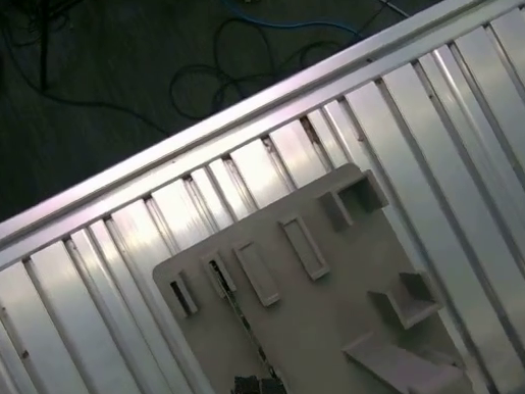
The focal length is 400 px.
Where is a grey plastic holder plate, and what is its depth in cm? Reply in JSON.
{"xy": [317, 271], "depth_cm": 34.6}
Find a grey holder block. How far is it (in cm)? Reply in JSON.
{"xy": [410, 301], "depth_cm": 35.0}
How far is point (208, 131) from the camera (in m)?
0.364
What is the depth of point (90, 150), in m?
1.201
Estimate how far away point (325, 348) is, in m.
0.353
